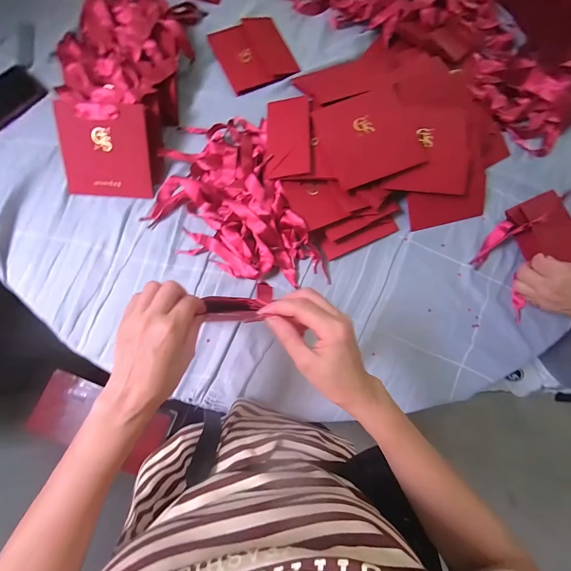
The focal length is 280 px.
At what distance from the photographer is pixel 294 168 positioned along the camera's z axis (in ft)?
1.457

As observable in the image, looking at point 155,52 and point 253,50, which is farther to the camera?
point 253,50

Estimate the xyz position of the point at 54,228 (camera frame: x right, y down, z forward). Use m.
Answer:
(-0.383, -0.095, 0.472)

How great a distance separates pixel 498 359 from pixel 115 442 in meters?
0.541

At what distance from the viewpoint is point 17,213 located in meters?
0.465

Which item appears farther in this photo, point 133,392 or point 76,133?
point 76,133

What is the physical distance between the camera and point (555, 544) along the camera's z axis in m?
1.315

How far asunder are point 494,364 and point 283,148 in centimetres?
48.6

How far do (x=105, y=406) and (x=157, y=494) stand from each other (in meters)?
0.150

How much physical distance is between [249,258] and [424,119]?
0.358 m

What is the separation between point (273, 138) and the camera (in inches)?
17.87

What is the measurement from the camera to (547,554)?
1.302 metres

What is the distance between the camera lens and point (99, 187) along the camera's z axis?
477mm

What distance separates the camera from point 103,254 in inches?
18.43

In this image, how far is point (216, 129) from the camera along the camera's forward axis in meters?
0.481

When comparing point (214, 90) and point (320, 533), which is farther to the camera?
point (214, 90)

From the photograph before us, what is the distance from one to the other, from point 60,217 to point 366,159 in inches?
20.13

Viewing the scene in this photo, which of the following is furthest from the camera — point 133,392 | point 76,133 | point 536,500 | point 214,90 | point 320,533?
point 536,500

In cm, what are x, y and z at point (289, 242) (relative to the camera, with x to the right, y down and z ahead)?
(0.6, -7.0, 46.5)

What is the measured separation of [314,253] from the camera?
1.550 feet

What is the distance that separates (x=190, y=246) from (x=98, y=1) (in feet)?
1.368

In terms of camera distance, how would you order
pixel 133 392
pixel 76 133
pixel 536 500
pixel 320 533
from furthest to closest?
pixel 536 500, pixel 76 133, pixel 133 392, pixel 320 533

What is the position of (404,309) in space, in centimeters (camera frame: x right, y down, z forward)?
(19.9, 4.0, 47.8)
